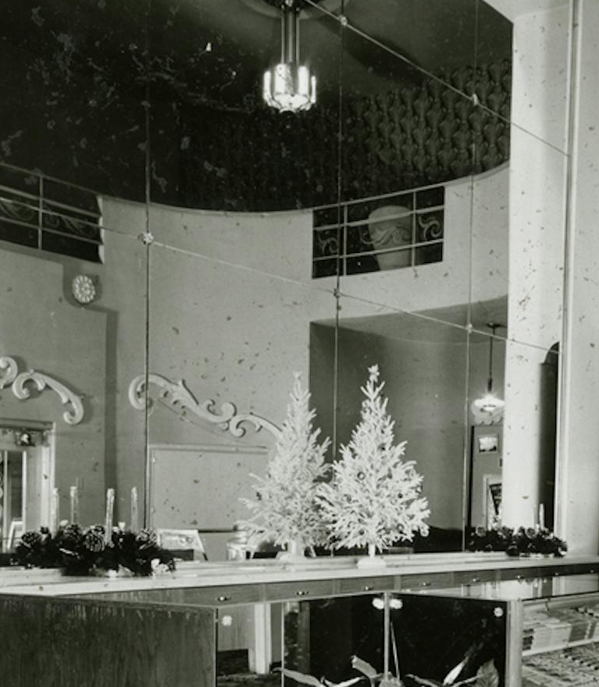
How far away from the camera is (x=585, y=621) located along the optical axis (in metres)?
4.30

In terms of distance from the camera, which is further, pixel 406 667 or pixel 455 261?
pixel 455 261

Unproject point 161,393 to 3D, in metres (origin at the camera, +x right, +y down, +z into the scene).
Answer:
(-0.66, 0.24, 5.47)

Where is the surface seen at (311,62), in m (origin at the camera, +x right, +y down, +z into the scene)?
(0.07, -1.60, 6.59)

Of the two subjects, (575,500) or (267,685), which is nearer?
(267,685)

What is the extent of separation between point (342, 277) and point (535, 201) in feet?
8.18

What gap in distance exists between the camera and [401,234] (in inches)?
282

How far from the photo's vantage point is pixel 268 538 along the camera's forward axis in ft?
19.7

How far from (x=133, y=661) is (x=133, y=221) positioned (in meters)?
2.52

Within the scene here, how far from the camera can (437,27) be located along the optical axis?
763 centimetres

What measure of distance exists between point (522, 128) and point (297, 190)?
2683 millimetres

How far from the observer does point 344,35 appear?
6.85 meters

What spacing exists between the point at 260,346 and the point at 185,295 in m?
0.61

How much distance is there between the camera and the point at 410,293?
7317mm

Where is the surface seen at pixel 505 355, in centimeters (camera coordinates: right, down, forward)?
(151, 9, 825)

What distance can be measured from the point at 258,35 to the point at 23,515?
294cm

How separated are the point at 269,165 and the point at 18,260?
1.82m

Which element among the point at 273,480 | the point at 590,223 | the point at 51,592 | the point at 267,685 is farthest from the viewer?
the point at 590,223

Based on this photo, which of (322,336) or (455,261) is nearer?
(322,336)

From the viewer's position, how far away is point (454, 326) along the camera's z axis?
7739mm

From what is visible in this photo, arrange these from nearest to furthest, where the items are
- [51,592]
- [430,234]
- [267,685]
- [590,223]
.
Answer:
[267,685] < [51,592] < [430,234] < [590,223]

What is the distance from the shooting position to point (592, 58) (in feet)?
29.0

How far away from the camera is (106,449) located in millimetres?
5188
